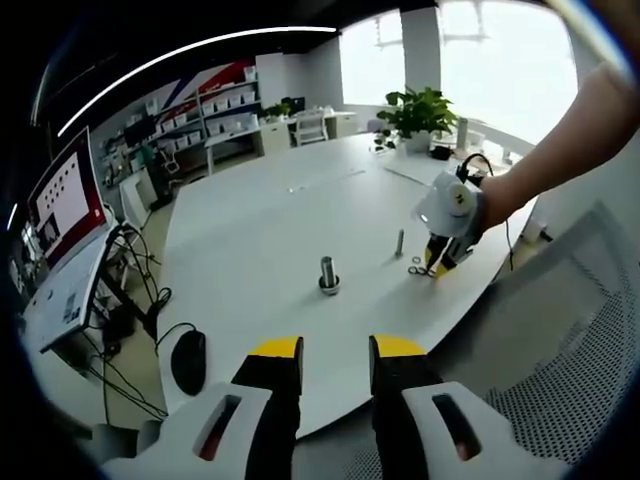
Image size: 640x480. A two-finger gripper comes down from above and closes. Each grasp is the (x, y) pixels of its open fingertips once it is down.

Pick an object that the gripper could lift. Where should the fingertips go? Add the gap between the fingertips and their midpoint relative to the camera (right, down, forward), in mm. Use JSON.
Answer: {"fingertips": [[310, 278], [346, 271]], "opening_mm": 58, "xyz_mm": [-6, 52, 337]}

